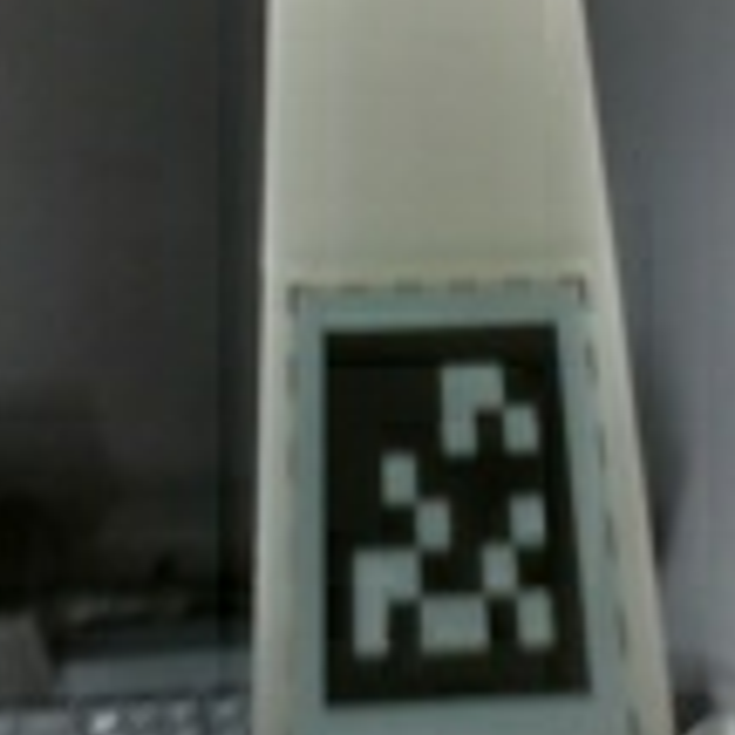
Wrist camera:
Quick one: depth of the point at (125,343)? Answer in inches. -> The point at (125,343) appears at a camera distance of 16.5 in.
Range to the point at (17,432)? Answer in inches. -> The point at (17,432) appears at a camera distance of 17.6 in.
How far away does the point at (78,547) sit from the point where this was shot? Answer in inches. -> As far as I can tell, the point at (78,547) is 19.5 in from the camera.
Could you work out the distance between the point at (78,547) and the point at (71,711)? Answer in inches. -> A straight line from the point at (78,547) to the point at (71,711) would be 2.6 in long.
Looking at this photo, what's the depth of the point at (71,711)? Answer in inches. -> The point at (71,711) sits 21.1 in from the camera.
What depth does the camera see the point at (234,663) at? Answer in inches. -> Looking through the camera, the point at (234,663) is about 20.4 in away.
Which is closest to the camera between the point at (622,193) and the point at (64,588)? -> Comparing the point at (622,193) with the point at (64,588), the nearer to the camera is the point at (622,193).
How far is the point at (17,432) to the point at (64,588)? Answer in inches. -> The segment joining the point at (17,432) and the point at (64,588) has a length of 2.4 in.
